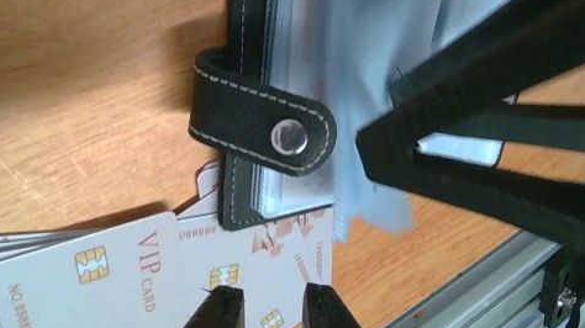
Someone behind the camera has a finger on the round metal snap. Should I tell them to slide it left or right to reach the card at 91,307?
left
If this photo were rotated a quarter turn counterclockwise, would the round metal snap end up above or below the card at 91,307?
above
